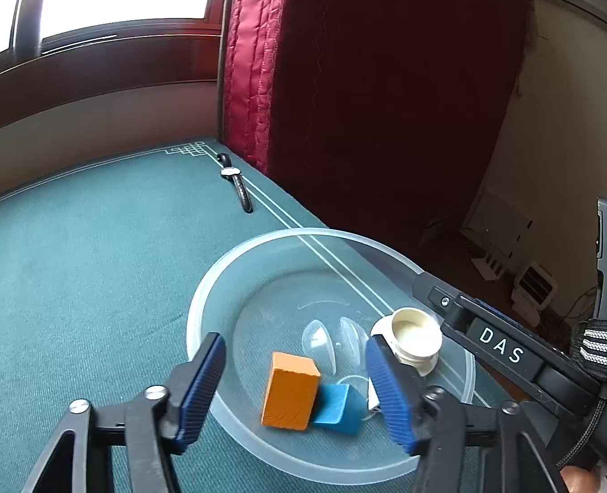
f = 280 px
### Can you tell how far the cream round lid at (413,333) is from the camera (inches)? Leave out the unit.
8.6

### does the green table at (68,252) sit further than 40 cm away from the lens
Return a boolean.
false

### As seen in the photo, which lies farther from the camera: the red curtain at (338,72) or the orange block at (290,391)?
red curtain

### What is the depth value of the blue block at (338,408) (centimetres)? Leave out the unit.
15.2

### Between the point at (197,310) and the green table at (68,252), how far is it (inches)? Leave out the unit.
7.6

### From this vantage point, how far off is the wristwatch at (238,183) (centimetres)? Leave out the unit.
35.9

